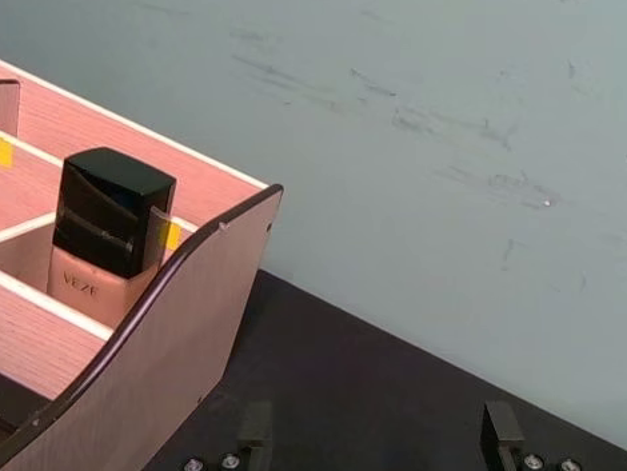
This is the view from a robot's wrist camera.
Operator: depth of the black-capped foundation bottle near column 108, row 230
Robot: The black-capped foundation bottle near column 108, row 230 is at a depth of 21.7cm.
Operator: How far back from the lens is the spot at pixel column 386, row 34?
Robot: From where the picture was taken, the spot at pixel column 386, row 34 is about 38.5cm away.
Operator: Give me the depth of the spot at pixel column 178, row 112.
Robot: The spot at pixel column 178, row 112 is at a depth of 47.1cm.
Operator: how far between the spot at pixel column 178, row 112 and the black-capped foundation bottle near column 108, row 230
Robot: The real-world distance between the spot at pixel column 178, row 112 and the black-capped foundation bottle near column 108, row 230 is approximately 27.7cm.
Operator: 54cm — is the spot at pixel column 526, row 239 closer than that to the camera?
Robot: Yes
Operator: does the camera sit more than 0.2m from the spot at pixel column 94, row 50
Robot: Yes
